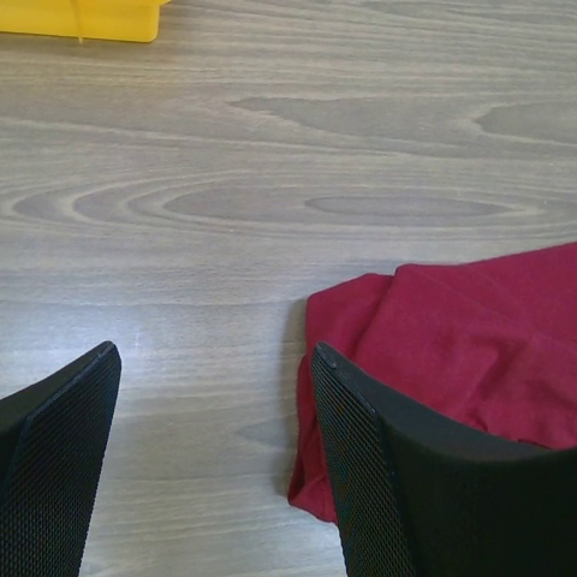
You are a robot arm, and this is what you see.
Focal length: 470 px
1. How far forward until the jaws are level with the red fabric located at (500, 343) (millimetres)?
64 mm
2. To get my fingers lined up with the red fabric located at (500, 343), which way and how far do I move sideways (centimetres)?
15.6 cm right
